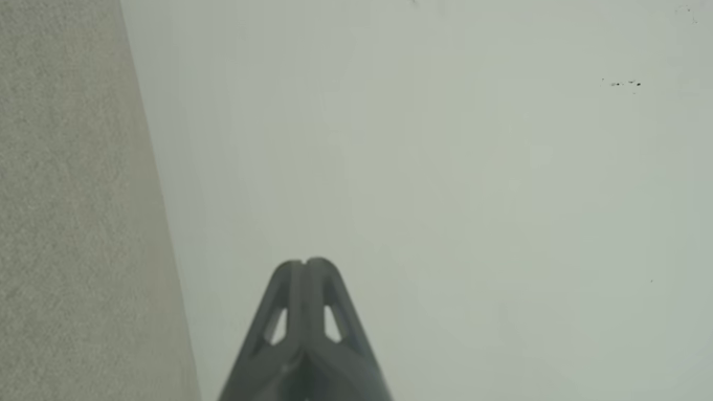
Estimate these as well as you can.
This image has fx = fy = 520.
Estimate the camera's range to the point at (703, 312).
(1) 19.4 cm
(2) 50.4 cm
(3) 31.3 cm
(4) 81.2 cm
4
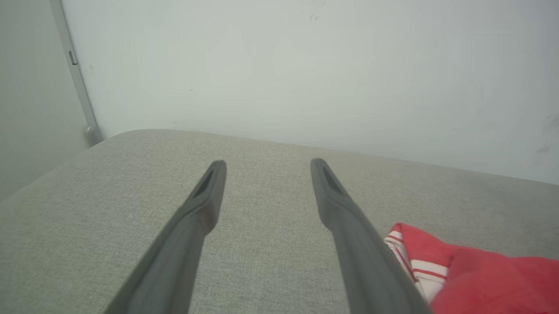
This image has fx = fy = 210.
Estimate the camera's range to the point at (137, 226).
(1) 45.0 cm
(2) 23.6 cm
2
